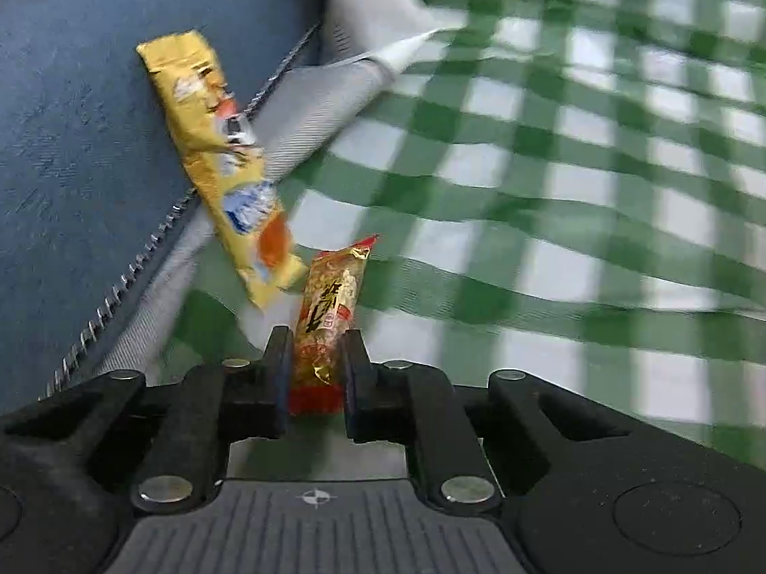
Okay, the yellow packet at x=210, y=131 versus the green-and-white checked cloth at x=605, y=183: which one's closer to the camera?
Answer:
The yellow packet is nearer.
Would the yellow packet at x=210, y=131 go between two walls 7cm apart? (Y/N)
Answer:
Y
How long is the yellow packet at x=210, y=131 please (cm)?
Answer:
close to 11.5cm
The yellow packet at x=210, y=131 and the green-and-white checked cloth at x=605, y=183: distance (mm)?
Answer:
I get 199mm.
